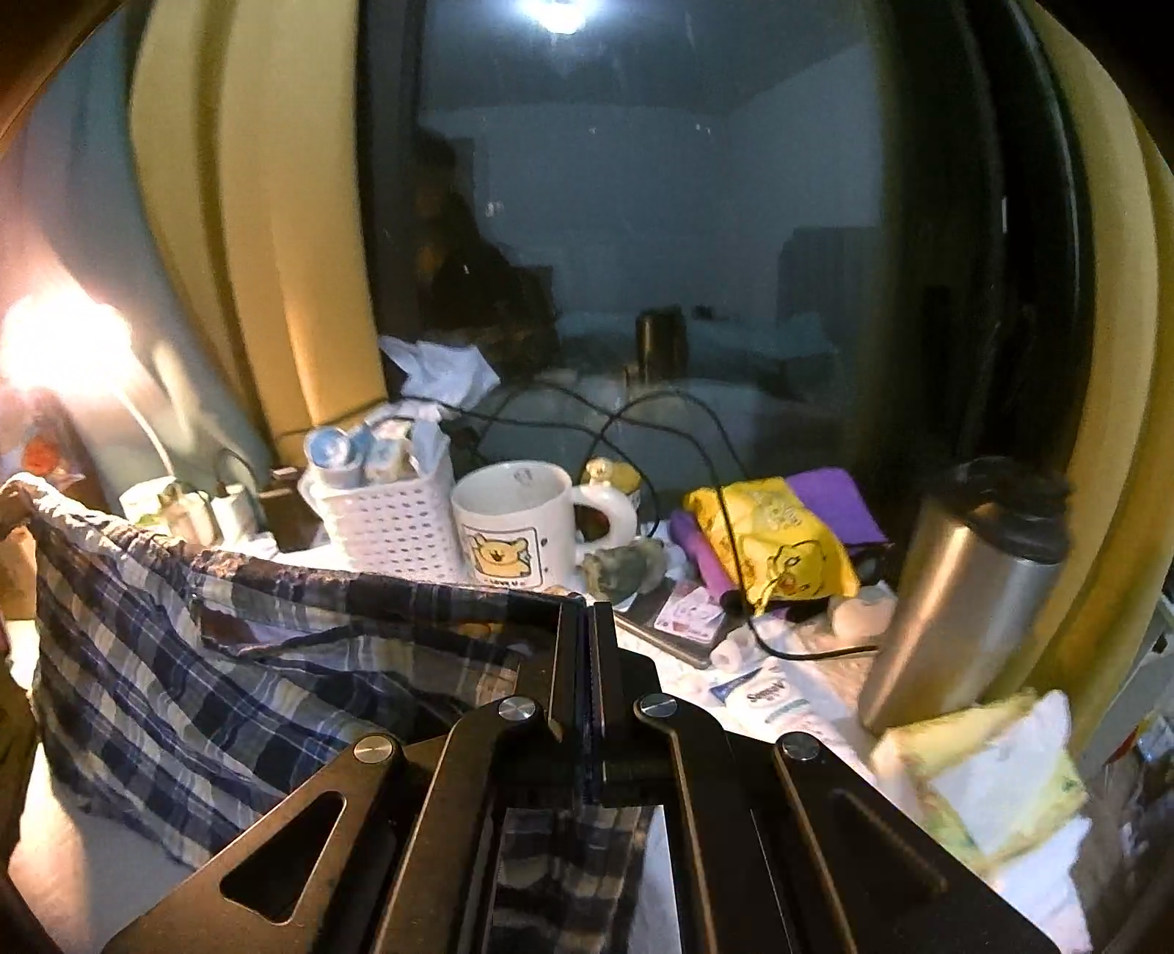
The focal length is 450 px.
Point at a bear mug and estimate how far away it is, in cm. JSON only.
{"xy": [513, 521], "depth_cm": 31.6}
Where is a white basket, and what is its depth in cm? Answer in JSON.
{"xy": [389, 514], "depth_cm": 29.7}
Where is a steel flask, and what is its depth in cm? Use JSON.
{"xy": [960, 587], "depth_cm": 14.7}
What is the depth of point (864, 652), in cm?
25.5
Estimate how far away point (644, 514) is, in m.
0.366
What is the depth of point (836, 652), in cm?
25.9
